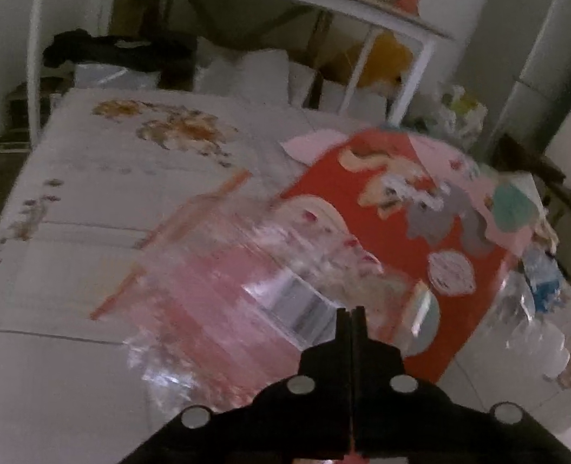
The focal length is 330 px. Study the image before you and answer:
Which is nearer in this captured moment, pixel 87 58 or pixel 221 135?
pixel 221 135

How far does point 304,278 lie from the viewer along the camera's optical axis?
0.161 meters

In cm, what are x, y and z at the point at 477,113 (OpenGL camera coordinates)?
(103.2, 67.7, -155.3)

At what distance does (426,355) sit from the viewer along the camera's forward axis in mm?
140

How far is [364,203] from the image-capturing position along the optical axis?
0.596 feet

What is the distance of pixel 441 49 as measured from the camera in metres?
1.760

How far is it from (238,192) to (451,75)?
2.187m

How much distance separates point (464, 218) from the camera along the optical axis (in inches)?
6.59

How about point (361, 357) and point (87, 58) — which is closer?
point (361, 357)

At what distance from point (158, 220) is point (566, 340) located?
40.4 cm

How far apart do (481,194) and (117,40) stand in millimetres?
1162

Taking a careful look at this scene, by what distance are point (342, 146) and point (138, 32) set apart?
56.99 inches

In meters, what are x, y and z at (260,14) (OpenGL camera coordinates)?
(-0.169, 1.061, -1.400)

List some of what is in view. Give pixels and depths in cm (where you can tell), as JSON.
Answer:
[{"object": "red cartoon snack bag", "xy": [398, 222], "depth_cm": 17.2}, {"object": "white table", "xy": [73, 254], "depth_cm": 20.1}, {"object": "grey fridge", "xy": [533, 54], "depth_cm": 124.6}, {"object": "clear pink plastic bag", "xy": [247, 287]}]

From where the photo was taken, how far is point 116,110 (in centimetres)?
40.2

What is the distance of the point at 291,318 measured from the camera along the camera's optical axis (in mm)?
152

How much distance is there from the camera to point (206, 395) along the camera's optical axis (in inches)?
6.07

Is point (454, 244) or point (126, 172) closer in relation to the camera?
point (454, 244)
